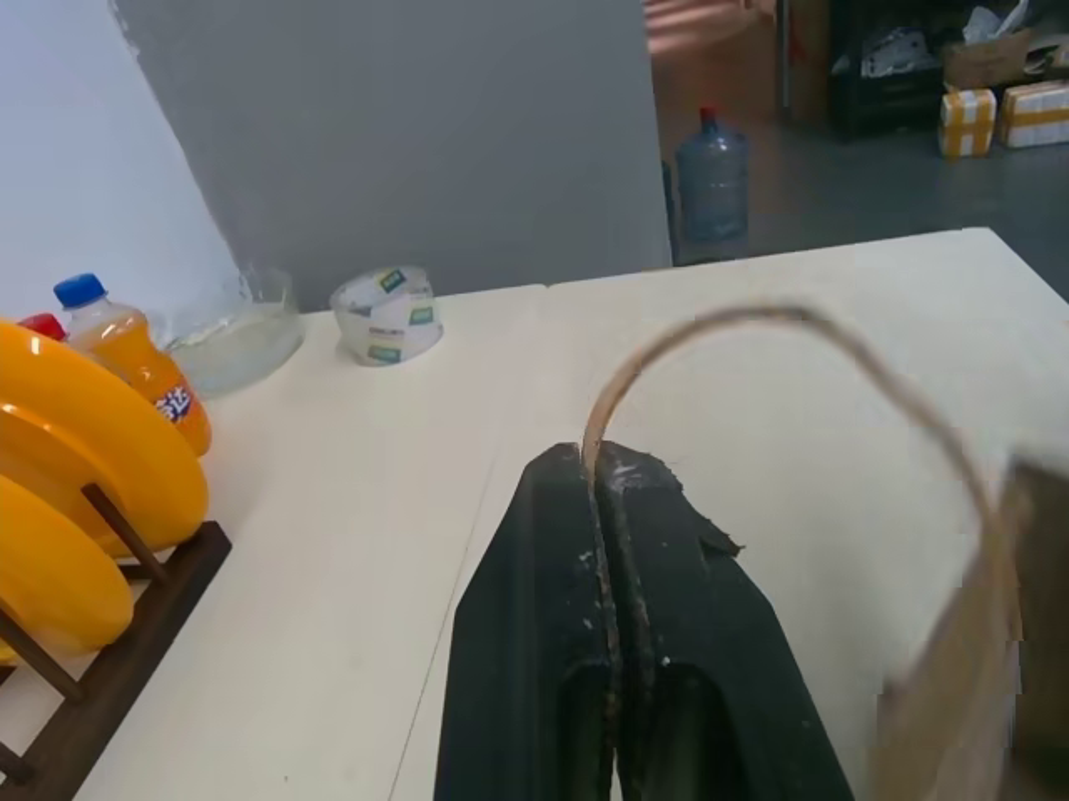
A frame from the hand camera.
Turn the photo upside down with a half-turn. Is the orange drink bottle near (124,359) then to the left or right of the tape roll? Right
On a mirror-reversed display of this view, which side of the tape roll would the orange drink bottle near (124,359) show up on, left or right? Right
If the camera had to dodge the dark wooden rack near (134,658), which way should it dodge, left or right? Right
